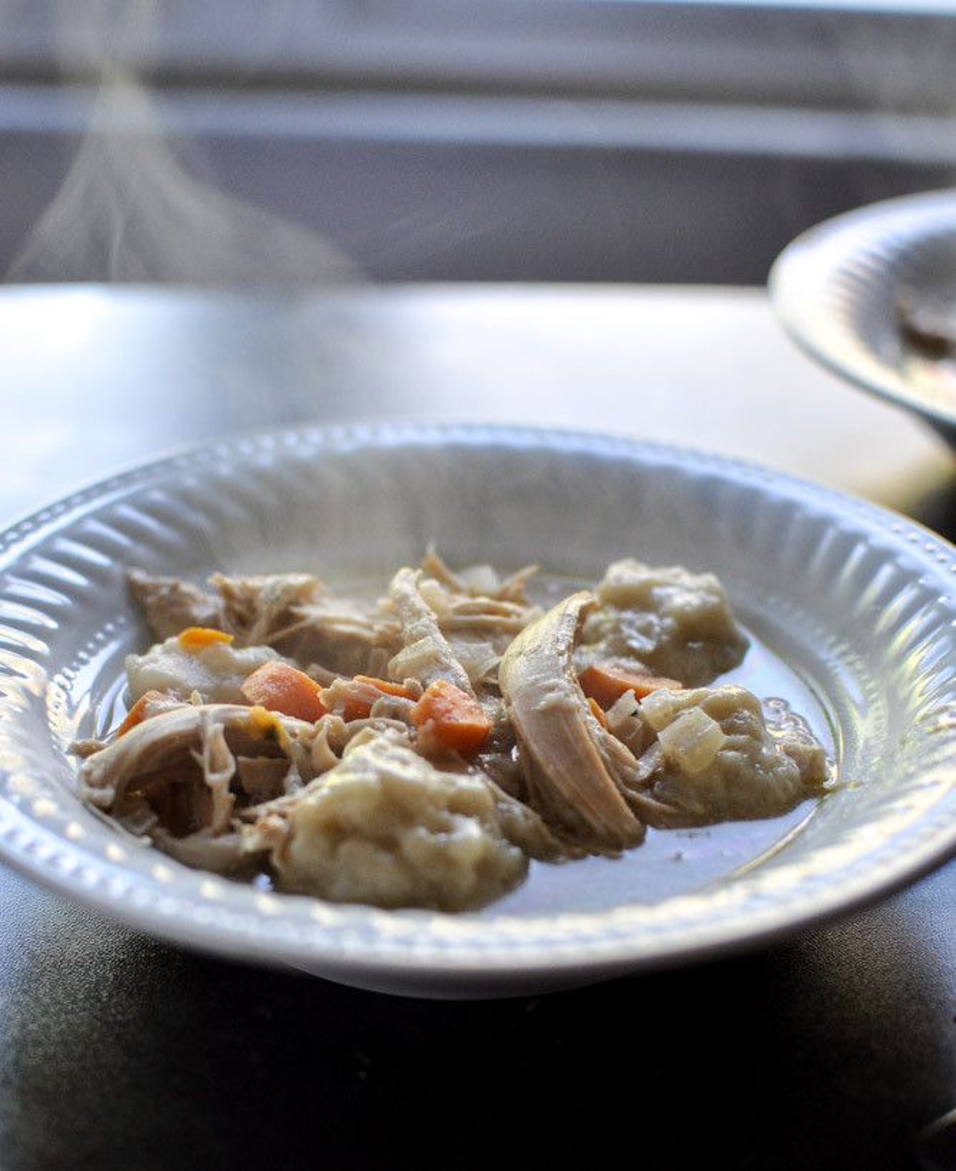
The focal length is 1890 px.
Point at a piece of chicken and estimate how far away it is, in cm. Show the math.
Pixel: (567, 735)
Opposite edges: (533, 623), (604, 849)
Size in the image = √((604 − 533)² + (849 − 623)²) = 237 px
True size ≈ 4.9 cm
Distance from the camera = focal length × true size / size in the image = 1890 × 4.9 / 237 = 39.1 cm
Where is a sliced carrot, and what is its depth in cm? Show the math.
Pixel: (620, 683)
Opposite edges: (578, 682), (681, 684)
Size in the image = √((681 − 578)² + (684 − 682)²) = 103 px
True size ≈ 2.3 cm
Distance from the camera = focal length × true size / size in the image = 1890 × 2.3 / 103 = 42.2 cm
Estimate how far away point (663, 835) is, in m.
0.384
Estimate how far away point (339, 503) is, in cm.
50.6
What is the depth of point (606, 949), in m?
0.319
